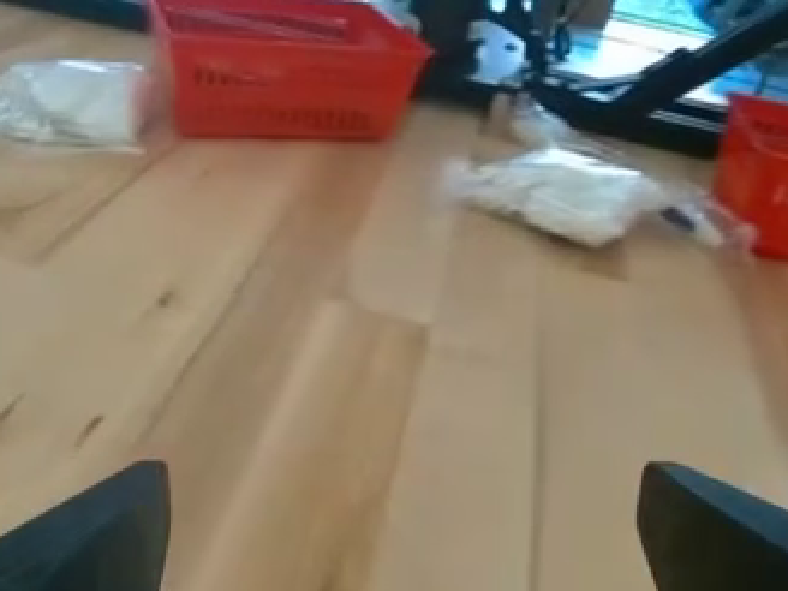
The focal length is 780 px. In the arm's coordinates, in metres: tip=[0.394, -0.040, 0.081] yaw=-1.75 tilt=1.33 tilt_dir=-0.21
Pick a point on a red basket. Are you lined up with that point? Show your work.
Red basket: pixel (291, 66)
Where the gripper would land if lowered vertically: below the picture
Error right in the picture ≈ -0.038 m
Error up in the picture ≈ 0.357 m
Picture right, in the arm's axes = (cos(yaw), sin(yaw)) = (cos(-1.75), sin(-1.75)) = (-0.178, -0.984)
Picture up, in the arm's axes = (-sin(yaw), cos(yaw)) = (0.984, -0.178)
Move = error right × picture right + error up × picture up = -0.038 × (-0.178, -0.984) + 0.357 × (0.984, -0.178) = (0.358, -0.026) m
Target = tip + move = (0.394, -0.040) + (0.358, -0.026) = (0.752, -0.066) m
Length of the move = √(0.358² + (-0.026)²) = 0.359 m
Lined up (within 0.02 m)? 0.359 ≥ 0.02, so no
